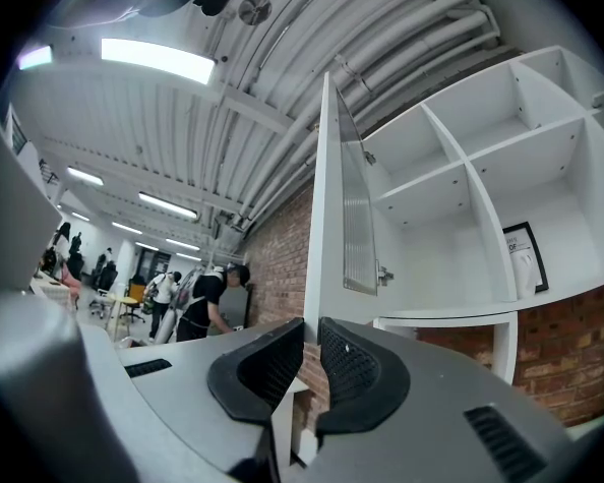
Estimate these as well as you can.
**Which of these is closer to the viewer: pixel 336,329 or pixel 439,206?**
Pixel 336,329

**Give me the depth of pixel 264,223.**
99.7 inches

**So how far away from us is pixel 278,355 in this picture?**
3.0 inches

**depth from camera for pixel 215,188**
99.6 inches

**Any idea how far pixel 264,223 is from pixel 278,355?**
100.7 inches

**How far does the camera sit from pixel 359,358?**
2.6 inches

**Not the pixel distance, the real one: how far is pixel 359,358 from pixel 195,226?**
201.6 inches

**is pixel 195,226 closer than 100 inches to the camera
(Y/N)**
N

